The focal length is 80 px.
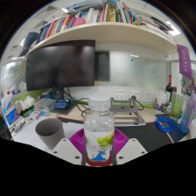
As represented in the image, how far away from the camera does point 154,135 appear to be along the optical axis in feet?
0.759

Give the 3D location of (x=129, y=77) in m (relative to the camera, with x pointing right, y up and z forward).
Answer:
(0.227, 0.145, 0.506)

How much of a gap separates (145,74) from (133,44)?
0.237m

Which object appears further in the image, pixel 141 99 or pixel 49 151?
pixel 141 99

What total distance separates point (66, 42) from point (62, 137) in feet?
1.711

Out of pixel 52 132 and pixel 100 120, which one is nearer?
pixel 100 120

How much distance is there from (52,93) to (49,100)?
11.0cm

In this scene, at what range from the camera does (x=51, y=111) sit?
42.7cm

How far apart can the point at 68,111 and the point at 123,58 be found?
1.708 ft

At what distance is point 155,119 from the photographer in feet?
1.121

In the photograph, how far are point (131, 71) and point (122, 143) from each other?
520 millimetres

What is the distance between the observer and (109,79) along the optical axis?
53.2 centimetres

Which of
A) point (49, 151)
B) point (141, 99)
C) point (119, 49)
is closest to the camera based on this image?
point (49, 151)

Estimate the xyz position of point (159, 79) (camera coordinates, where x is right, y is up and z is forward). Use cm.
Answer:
(50.5, 14.4, 46.2)

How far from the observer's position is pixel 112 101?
0.462m

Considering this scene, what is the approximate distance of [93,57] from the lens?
17.05 inches

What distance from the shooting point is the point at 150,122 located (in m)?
0.324

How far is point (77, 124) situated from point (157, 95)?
542 mm

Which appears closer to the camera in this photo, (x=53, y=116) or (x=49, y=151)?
(x=49, y=151)

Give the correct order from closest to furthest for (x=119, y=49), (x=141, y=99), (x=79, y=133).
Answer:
(x=79, y=133) → (x=119, y=49) → (x=141, y=99)

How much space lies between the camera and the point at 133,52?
439 millimetres

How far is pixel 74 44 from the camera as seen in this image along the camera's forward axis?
384mm

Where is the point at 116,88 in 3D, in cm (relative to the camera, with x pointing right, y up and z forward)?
(12.0, 6.0, 51.7)
